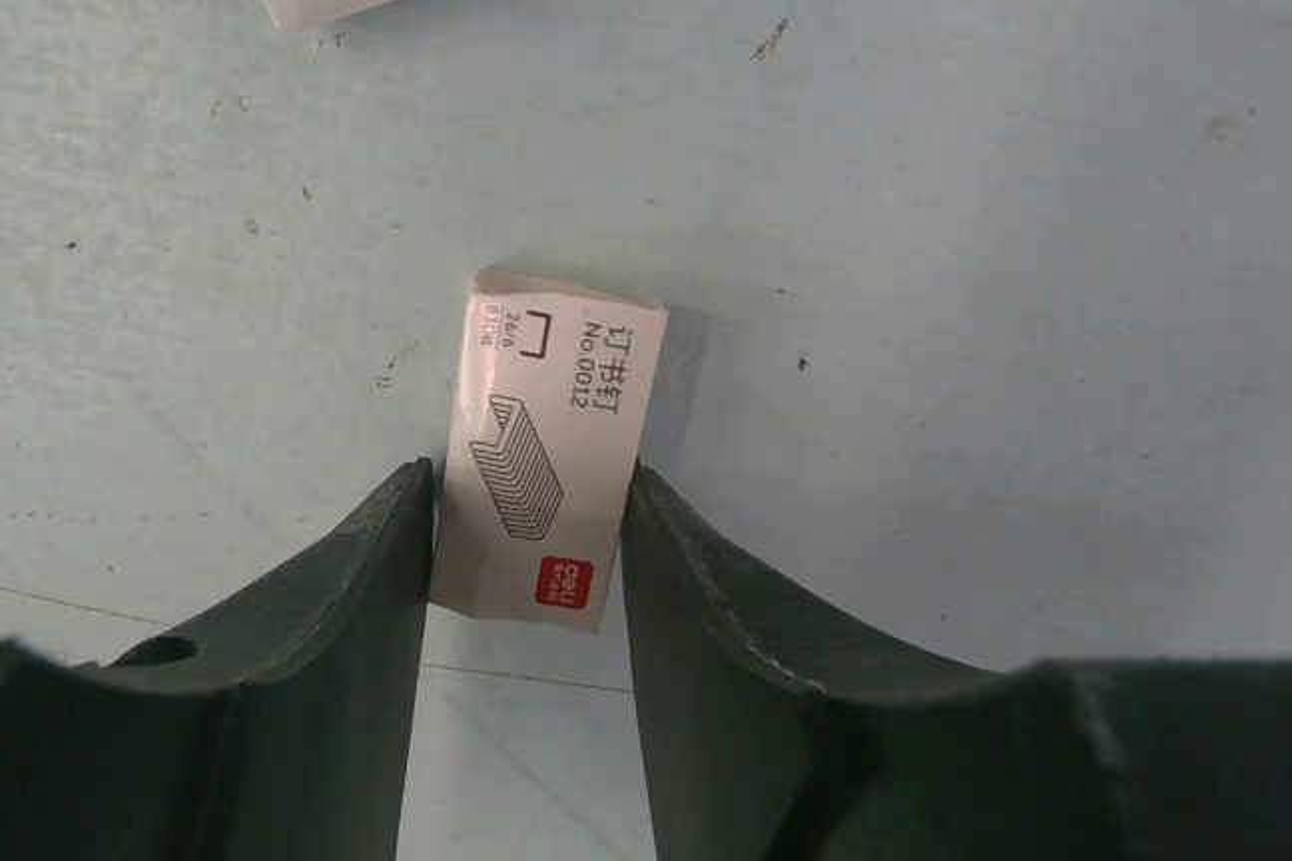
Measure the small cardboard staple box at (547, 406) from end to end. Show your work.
Real size ≈ 5.4 cm
Endpoints: (505, 619), (572, 285)
Size in the image = √((572 - 505)² + (619 - 285)²) = 341 px
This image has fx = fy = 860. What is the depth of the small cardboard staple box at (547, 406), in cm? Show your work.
Distance from the camera = focal length × real size / size in the image = 860 × 5.4 / 341 = 13.6 cm
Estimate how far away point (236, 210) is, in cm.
14.1
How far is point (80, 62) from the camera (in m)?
0.135
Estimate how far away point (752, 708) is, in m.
0.061
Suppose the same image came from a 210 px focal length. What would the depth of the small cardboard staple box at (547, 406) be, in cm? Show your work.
Distance from the camera = focal length × real size / size in the image = 210 × 5.4 / 341 = 3.3 cm
